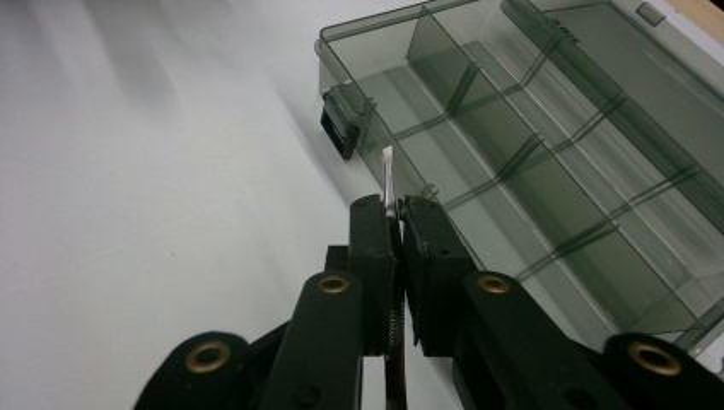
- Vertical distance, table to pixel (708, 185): 3.8 cm
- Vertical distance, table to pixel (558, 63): 2.8 cm
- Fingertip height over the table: 6.6 cm
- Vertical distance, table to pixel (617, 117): 3.1 cm
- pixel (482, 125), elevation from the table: 1.8 cm
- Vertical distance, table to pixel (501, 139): 2.3 cm
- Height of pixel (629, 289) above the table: 2.5 cm
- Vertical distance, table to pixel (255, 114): 0.0 cm
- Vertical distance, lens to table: 16.8 cm
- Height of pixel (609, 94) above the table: 3.6 cm
